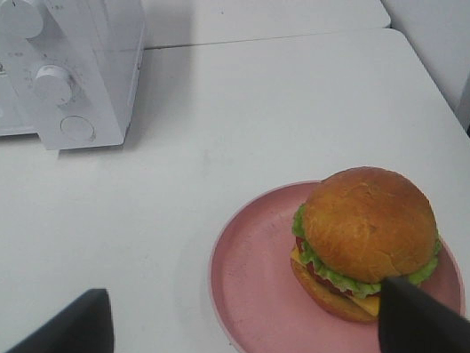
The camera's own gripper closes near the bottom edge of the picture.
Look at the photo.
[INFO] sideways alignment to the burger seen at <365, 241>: 3.6 in right.
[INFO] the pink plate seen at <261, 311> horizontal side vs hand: Right.
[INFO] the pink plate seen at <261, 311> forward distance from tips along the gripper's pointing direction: 8.9 in.
